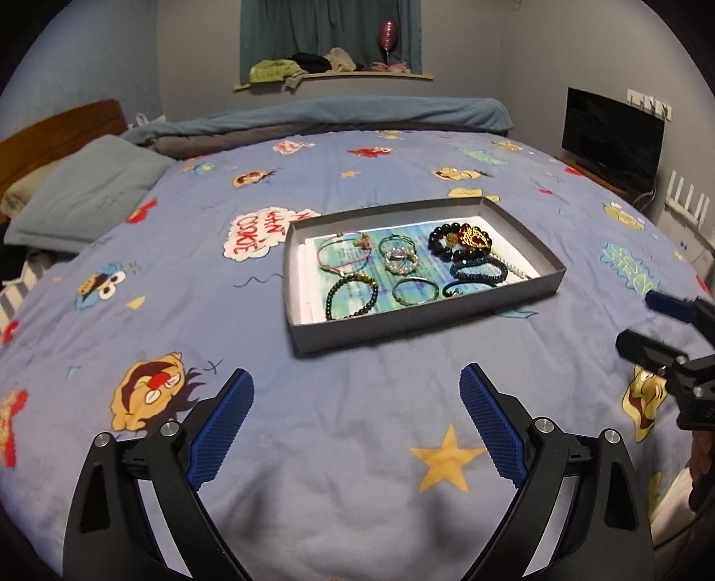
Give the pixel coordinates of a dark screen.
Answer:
(612, 133)

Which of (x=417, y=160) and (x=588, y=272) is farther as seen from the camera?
(x=417, y=160)

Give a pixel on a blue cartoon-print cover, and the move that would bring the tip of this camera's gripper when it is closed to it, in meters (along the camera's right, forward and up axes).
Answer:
(313, 447), offset (-0.030, 0.036, -0.069)

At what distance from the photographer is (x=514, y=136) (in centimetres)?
174.5

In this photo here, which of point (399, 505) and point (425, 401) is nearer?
point (399, 505)

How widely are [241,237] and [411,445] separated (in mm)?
355

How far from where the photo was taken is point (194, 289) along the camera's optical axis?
300 millimetres

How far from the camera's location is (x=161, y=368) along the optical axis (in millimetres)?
211

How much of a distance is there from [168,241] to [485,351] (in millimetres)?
492

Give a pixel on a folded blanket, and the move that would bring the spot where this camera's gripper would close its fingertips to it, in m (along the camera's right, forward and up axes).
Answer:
(357, 114), offset (0.001, 0.848, 0.795)

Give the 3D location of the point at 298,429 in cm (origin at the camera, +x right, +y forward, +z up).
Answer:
(-4.2, 17.7, -9.5)

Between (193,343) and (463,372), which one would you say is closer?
(463,372)

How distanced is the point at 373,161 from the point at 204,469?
708 mm

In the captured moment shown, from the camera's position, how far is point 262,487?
0.14 m

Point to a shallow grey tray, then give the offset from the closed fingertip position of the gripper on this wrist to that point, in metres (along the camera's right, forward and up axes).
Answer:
(401, 324), offset (0.038, 0.100, 0.011)

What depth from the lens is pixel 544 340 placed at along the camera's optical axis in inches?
8.38

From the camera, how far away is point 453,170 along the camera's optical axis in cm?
57.5

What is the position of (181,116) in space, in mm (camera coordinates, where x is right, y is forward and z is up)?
(-1446, 1548, 1469)

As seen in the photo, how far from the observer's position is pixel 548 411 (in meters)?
0.16

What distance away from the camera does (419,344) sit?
0.756ft

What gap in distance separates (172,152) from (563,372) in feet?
4.46
